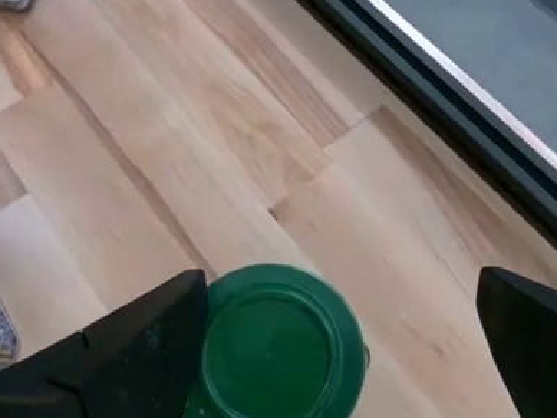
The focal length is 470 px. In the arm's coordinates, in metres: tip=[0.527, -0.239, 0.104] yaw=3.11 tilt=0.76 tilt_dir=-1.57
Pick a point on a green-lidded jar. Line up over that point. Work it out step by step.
Green-lidded jar: pixel (276, 362)
Where the gripper would land: (354, 296)
Offset right in the picture ≈ -0.019 m
Offset up in the picture ≈ -0.015 m
Picture right, in the arm's axes = (cos(yaw), sin(yaw)) = (cos(3.11), sin(3.11)) = (-1.000, 0.032)
Picture up, in the arm's axes = (-sin(yaw), cos(yaw)) = (-0.032, -1.000)
Move = offset right × picture right + offset up × picture up = -0.019 × (-1.000, 0.032) + (-0.015) × (-0.032, -1.000) = (0.019, 0.014) m
Target = tip + move = (0.527, -0.239) + (0.019, 0.014) = (0.546, -0.225) m
Length of the move = √(0.019² + 0.014²) = 0.024 m
Already lined up (within 0.02 m)? 0.024 ≥ 0.02, so no
